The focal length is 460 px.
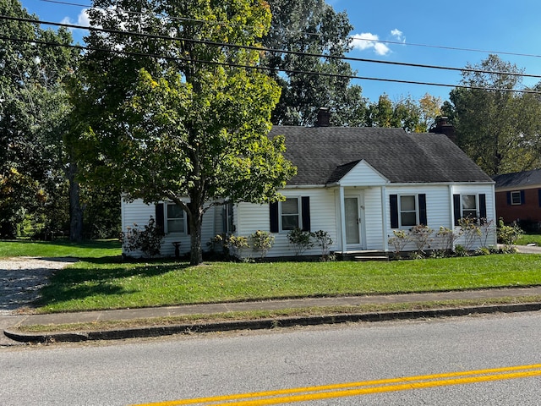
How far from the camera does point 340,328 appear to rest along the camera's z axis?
8.48 m

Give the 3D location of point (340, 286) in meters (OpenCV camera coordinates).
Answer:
(1.77, 2.12, 11.71)

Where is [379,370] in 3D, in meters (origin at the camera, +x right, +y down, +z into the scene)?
(1.37, 2.09, 5.77)

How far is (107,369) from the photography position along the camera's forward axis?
6.14m

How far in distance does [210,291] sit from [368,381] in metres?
6.30

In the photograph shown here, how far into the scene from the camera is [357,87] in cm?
3675

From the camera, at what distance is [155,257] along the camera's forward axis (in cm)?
1967

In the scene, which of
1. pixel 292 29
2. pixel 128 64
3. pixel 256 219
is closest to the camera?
pixel 128 64

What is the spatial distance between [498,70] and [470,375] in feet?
138

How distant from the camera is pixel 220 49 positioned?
1374 cm

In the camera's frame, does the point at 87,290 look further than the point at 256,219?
No

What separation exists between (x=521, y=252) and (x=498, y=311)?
1155 centimetres

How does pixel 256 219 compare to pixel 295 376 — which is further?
pixel 256 219

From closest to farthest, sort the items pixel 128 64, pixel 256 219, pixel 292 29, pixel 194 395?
pixel 194 395
pixel 128 64
pixel 256 219
pixel 292 29

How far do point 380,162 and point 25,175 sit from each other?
1089 inches

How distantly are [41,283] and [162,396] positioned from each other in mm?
8973

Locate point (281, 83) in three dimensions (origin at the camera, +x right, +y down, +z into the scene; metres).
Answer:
(0.87, -9.10, 35.03)

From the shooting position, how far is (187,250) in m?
20.2

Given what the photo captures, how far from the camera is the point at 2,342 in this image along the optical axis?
772 cm

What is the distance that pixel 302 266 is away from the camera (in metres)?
15.3

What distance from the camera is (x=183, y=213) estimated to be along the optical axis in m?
20.2

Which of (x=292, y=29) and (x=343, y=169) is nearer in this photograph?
(x=343, y=169)

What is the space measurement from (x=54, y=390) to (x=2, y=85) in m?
28.6
